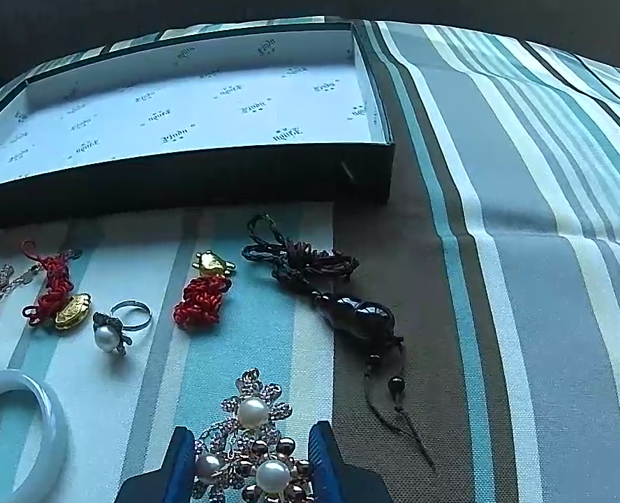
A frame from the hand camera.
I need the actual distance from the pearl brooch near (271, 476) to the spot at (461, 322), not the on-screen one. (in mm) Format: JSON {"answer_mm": 101}
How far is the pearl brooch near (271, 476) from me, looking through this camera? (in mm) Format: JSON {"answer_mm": 104}
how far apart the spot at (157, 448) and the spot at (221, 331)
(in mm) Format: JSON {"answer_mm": 55}
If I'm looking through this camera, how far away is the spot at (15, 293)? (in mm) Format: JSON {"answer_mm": 191}
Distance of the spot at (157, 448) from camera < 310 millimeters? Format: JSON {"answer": true}
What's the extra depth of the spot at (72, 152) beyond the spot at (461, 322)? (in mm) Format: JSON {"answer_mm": 116}
